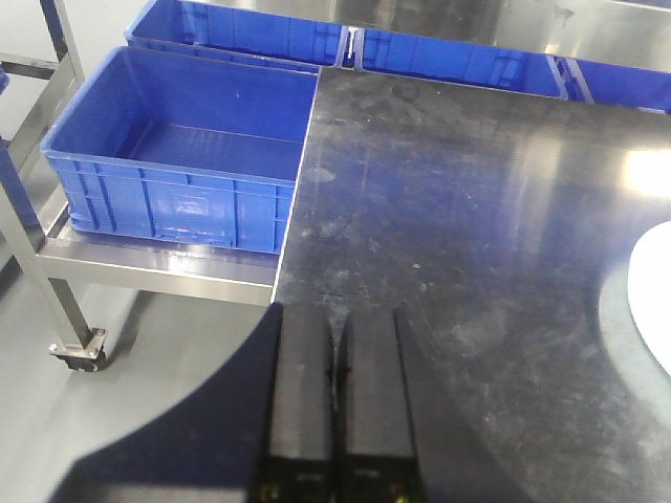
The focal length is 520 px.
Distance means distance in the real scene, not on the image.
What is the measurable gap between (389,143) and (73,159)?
516mm

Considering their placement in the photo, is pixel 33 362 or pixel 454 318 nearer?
pixel 454 318

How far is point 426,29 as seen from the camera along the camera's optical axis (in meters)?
0.49

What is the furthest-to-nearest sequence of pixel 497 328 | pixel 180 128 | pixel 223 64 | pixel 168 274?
pixel 180 128, pixel 223 64, pixel 168 274, pixel 497 328

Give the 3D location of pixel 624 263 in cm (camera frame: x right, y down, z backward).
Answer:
(21.6, 2.6, -37.6)

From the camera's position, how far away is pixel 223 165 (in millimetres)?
1025

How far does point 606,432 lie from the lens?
0.941 feet

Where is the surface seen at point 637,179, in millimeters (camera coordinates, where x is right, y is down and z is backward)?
(265, -40, -440)

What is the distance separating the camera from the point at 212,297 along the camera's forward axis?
0.85 metres

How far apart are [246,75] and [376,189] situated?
2.206ft

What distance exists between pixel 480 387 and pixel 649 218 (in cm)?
22.2

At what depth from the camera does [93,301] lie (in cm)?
128.5

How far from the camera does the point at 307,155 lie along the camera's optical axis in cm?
42.9

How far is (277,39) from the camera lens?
1.25 metres

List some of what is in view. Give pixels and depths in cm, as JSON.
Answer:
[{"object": "plate", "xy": [645, 304], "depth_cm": 34.0}]

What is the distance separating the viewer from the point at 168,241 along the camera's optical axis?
882 mm

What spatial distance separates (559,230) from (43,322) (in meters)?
1.21

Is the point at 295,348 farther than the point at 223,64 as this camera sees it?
No
